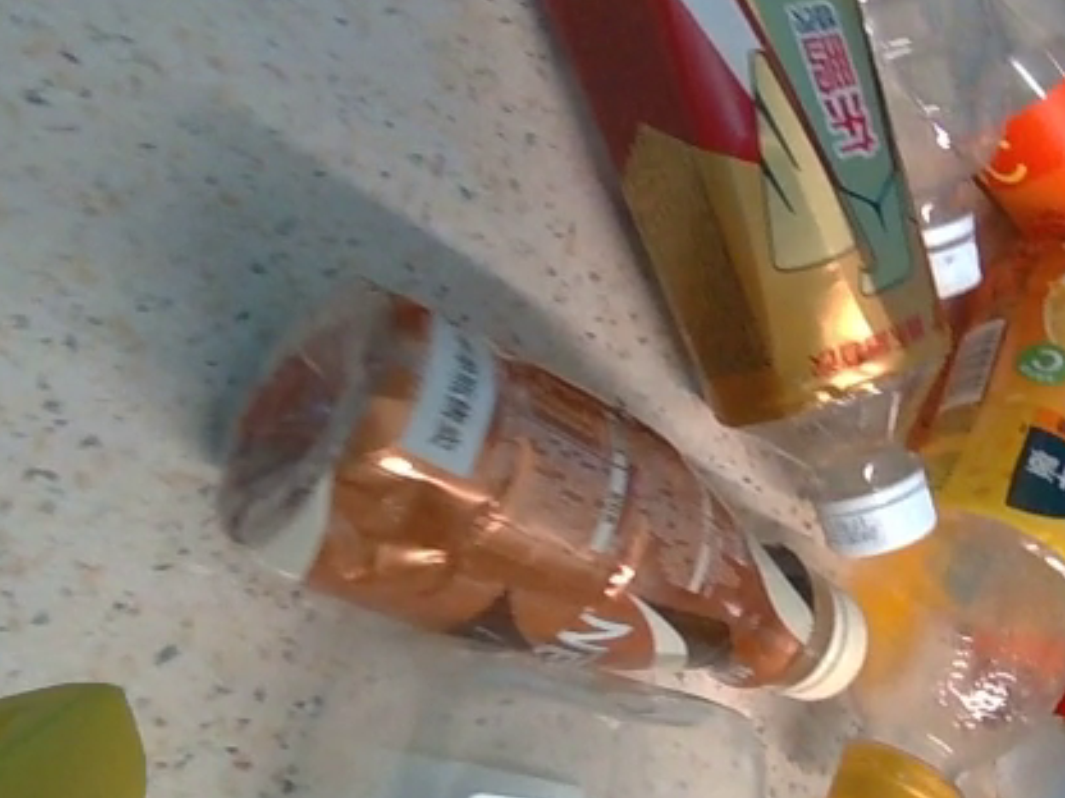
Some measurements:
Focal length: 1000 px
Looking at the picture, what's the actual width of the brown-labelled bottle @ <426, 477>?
2.0 inches

